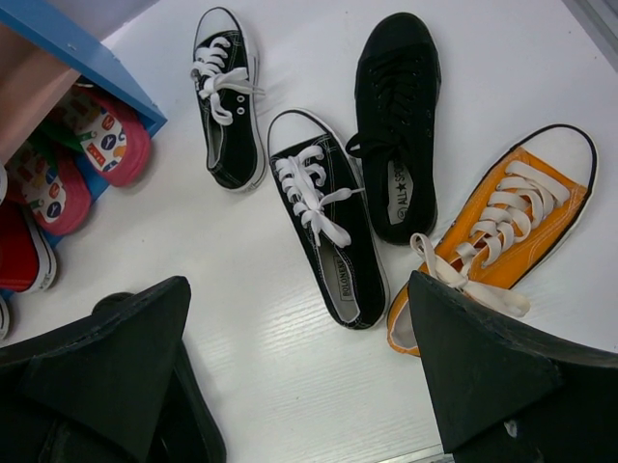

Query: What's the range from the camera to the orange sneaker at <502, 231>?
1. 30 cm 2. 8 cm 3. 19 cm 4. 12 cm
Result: 1. 30 cm
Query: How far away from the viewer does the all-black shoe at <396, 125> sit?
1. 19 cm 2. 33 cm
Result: 2. 33 cm
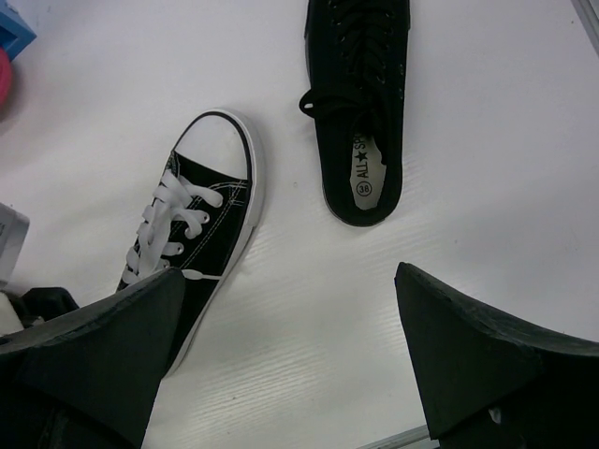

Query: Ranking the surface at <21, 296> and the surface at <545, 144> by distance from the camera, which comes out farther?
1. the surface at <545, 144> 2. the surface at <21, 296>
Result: 1. the surface at <545, 144>
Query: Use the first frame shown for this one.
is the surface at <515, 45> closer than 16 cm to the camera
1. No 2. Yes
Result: 1. No
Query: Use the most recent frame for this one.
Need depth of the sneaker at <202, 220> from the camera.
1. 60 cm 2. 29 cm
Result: 2. 29 cm
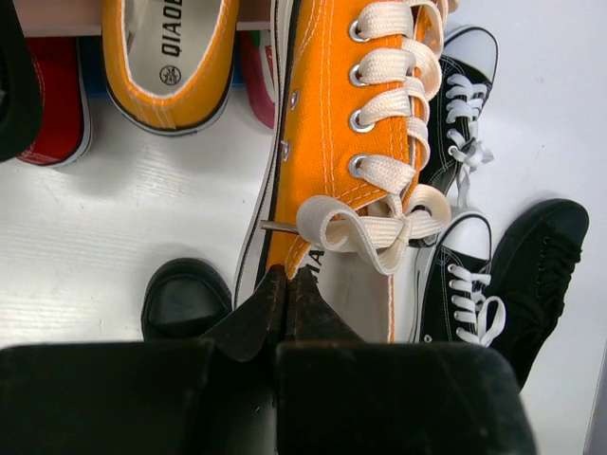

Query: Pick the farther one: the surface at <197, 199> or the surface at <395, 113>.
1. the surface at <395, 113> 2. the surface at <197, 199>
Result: 2. the surface at <197, 199>
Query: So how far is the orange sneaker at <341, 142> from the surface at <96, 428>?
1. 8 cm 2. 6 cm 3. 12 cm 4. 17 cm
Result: 3. 12 cm
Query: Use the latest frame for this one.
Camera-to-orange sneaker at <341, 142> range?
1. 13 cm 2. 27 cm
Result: 1. 13 cm
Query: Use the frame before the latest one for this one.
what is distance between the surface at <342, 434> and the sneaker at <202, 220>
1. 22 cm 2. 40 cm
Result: 1. 22 cm
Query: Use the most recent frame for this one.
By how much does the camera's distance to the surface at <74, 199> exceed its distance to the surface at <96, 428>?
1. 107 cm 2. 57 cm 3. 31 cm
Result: 3. 31 cm
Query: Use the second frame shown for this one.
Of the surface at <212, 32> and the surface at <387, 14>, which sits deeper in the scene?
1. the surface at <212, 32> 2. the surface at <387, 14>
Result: 1. the surface at <212, 32>
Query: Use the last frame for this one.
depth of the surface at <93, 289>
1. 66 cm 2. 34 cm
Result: 2. 34 cm
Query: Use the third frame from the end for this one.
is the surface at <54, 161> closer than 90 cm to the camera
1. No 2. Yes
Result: 2. Yes
